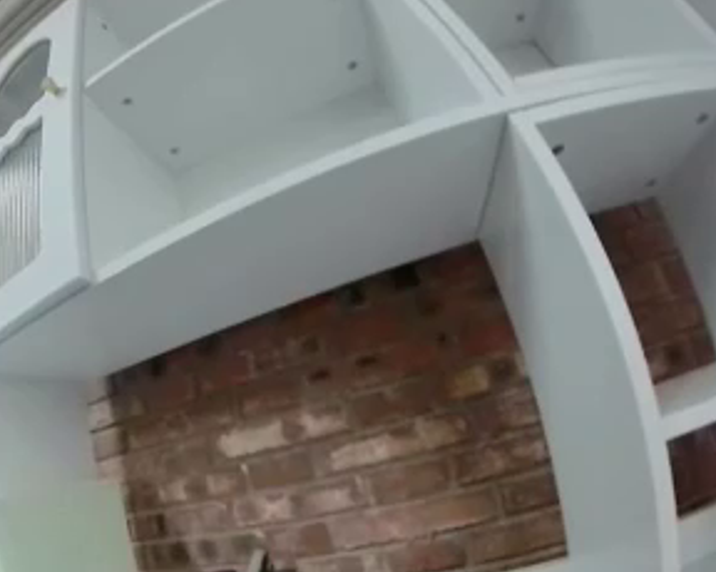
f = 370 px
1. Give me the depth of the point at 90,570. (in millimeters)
~328 mm.
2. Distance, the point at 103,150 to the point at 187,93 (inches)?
~6.5 in.
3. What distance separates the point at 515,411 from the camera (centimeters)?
~52.7 cm.
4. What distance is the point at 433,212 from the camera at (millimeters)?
~436 mm.
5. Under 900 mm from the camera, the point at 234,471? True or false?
True.
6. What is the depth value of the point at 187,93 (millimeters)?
~526 mm.
